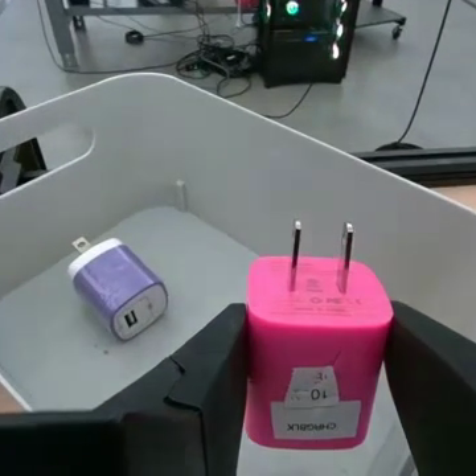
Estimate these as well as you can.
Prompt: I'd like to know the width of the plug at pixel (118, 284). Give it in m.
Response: 0.029 metres.

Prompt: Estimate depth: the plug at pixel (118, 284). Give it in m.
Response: 0.187 metres.

